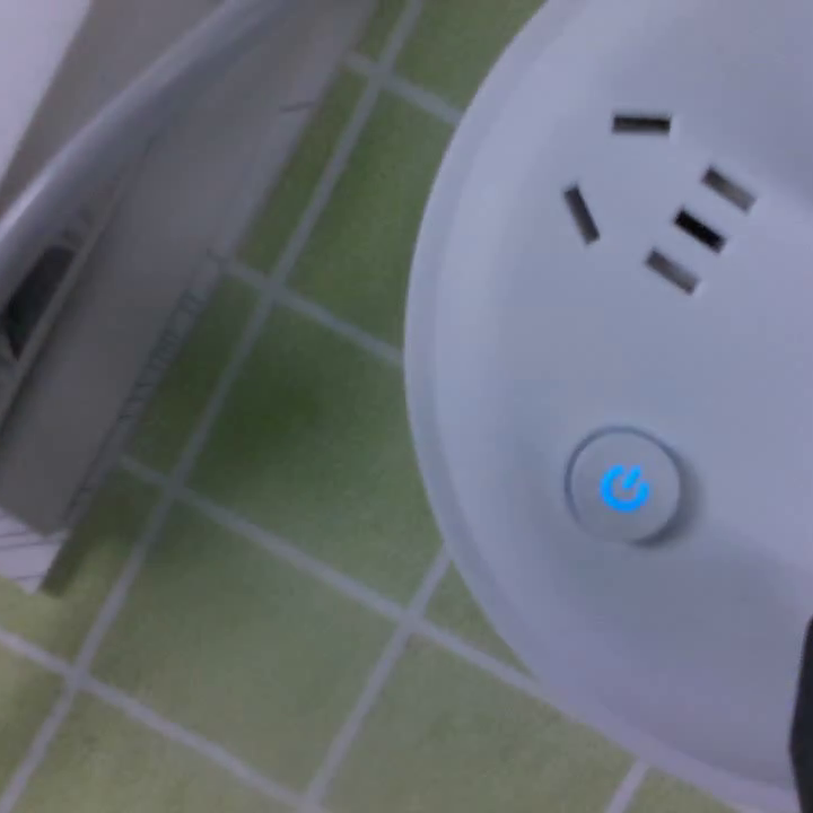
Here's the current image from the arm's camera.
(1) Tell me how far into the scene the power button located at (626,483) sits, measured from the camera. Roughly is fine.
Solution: 15 cm
